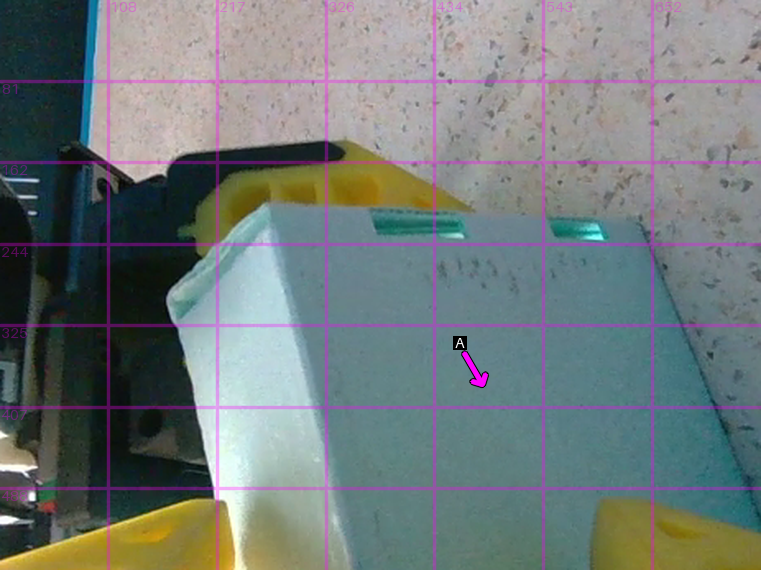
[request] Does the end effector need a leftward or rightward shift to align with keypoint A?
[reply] right
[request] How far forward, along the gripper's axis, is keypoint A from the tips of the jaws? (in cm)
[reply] 1.9
